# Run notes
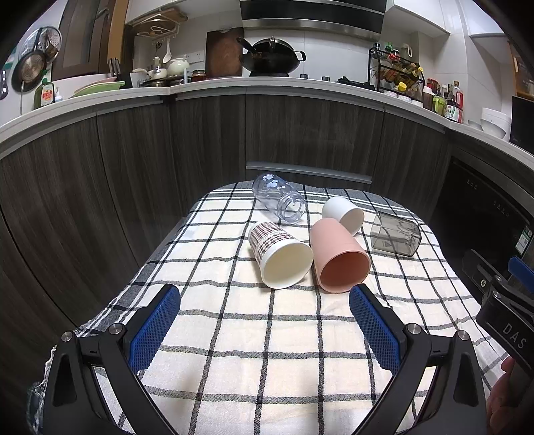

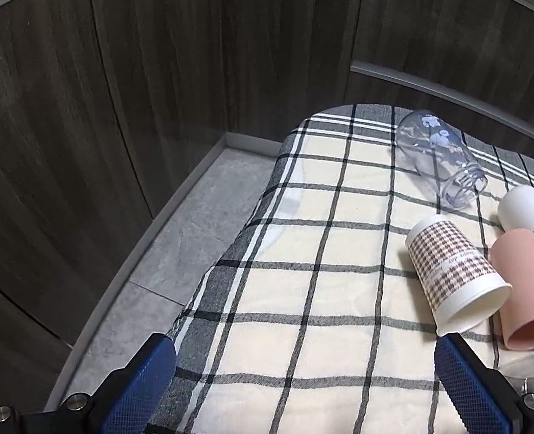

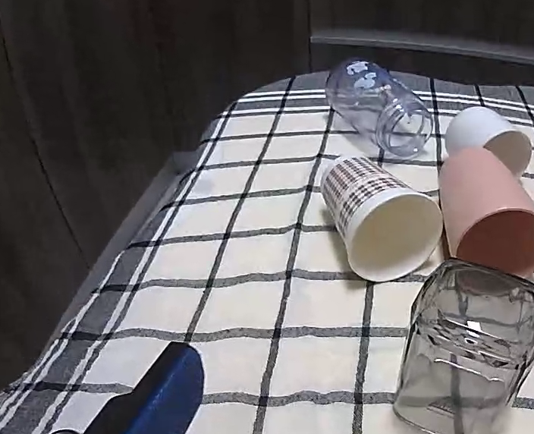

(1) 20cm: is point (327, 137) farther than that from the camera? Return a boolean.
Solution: True
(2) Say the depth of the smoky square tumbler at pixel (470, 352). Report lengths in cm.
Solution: 19
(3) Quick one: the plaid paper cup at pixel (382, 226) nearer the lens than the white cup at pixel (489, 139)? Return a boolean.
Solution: True
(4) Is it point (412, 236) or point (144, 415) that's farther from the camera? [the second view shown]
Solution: point (412, 236)
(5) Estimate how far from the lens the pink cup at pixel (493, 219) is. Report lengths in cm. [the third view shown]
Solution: 30
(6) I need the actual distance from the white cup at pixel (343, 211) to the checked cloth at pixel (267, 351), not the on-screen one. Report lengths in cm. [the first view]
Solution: 26
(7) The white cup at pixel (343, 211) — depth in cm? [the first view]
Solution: 34
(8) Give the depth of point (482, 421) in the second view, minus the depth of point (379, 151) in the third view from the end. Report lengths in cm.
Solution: -70
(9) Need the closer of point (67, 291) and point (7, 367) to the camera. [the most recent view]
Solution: point (7, 367)
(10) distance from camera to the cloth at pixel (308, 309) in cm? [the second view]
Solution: 25
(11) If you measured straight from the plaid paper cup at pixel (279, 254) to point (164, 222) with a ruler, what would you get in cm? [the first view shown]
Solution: 88
